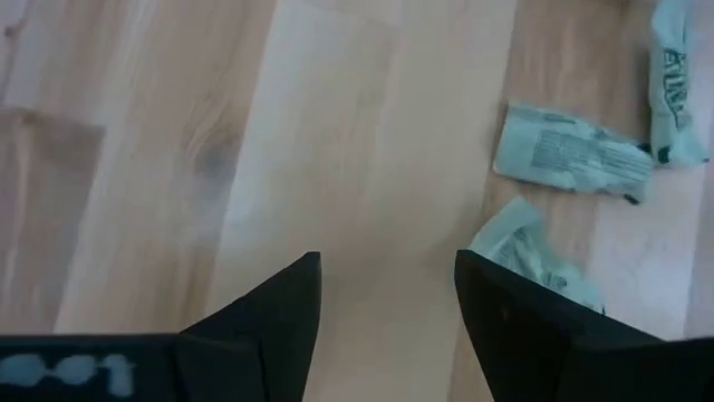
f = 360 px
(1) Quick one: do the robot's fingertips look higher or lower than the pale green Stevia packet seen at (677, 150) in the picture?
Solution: lower
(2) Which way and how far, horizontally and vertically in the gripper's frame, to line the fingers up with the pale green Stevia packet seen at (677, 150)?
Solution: right 117 mm and up 27 mm
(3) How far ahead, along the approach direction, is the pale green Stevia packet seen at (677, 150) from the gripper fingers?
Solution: 46 mm
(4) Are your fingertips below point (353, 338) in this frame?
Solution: no
